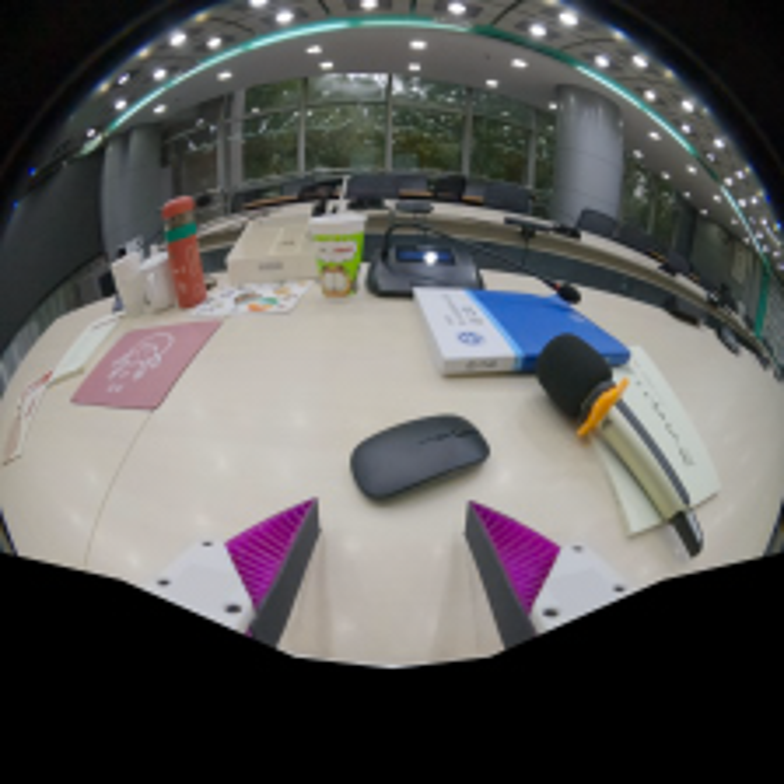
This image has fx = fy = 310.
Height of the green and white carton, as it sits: 13.3 cm.
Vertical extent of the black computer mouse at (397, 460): 2.3 cm.
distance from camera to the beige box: 54.8 cm.
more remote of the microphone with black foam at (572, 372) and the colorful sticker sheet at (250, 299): The colorful sticker sheet.
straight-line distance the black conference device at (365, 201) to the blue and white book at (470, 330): 148.8 cm.
